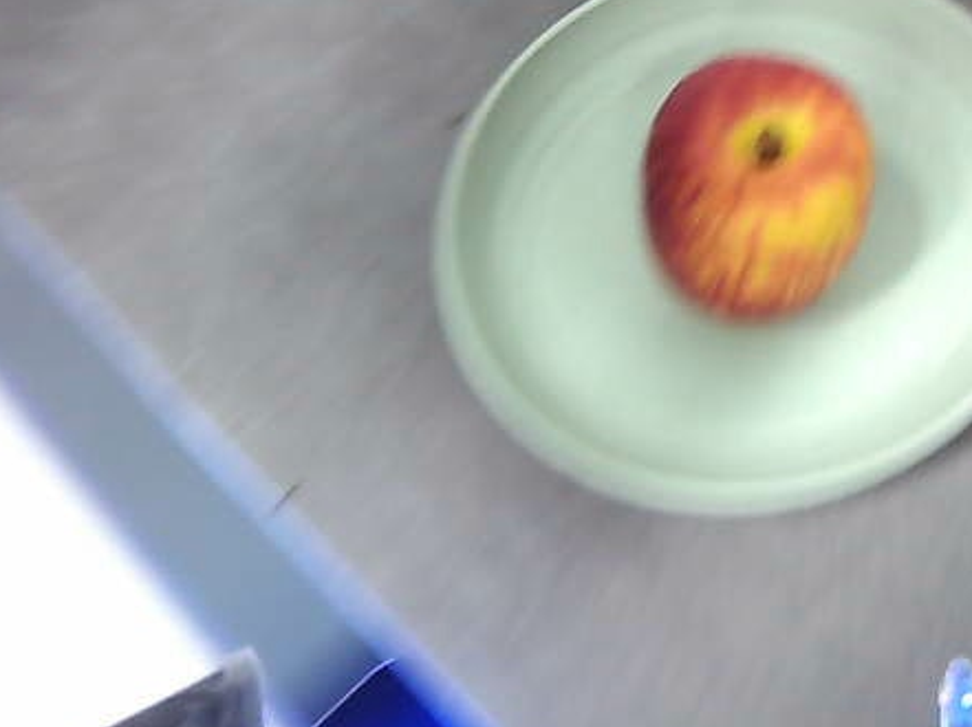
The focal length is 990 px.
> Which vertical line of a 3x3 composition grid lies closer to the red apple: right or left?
right
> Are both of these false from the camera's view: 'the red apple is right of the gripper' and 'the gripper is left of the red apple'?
no
